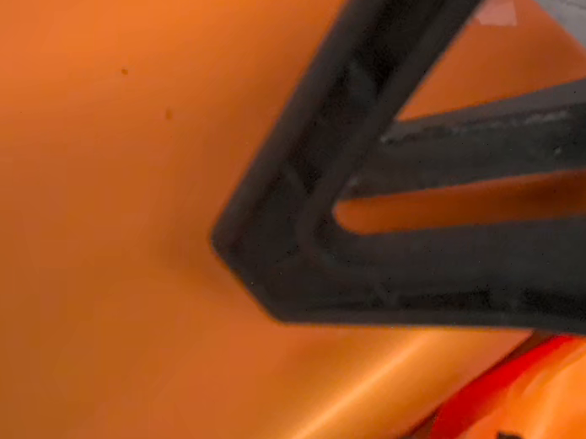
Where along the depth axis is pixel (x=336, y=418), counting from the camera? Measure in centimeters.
8.1
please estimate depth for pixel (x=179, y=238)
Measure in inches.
3.7
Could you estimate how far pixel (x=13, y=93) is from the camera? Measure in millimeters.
110
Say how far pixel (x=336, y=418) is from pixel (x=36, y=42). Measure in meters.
0.080
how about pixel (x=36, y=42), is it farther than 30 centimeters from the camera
No.
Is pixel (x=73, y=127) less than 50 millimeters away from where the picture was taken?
No.
